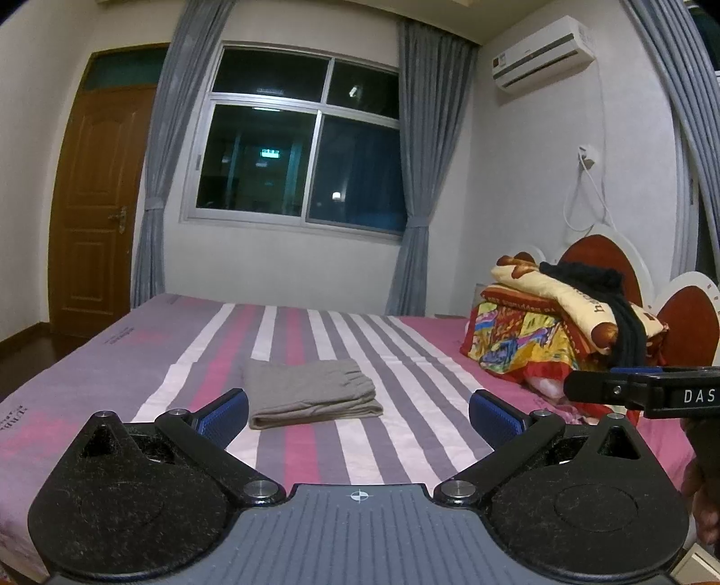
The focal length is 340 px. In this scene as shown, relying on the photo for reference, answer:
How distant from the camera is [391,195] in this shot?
2.417m

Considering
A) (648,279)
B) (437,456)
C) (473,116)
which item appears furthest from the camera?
(473,116)

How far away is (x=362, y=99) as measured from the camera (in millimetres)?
2207

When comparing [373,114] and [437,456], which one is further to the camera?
[373,114]

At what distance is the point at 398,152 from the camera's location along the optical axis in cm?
235.9

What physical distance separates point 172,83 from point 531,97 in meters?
2.351

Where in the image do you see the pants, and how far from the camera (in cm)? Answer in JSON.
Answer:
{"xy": [313, 396], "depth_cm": 68.8}

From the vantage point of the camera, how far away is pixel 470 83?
228.0cm

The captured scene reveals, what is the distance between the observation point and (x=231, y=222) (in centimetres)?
212.2

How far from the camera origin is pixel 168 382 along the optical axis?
68.0cm

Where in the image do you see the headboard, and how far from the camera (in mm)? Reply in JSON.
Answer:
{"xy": [603, 257], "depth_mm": 1183}

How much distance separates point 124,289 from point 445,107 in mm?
2742

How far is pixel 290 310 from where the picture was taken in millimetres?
1576

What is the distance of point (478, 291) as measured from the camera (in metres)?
2.091

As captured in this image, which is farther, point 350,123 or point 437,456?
point 350,123

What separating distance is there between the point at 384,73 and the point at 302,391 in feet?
8.411

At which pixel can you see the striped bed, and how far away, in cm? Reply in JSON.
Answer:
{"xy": [135, 356], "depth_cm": 75.8}

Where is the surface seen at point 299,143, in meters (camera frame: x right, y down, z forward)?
(-0.434, -1.192, 2.172)

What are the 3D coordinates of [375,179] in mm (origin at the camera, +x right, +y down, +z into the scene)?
(114, -973, 2363)

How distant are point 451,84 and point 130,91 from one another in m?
2.499
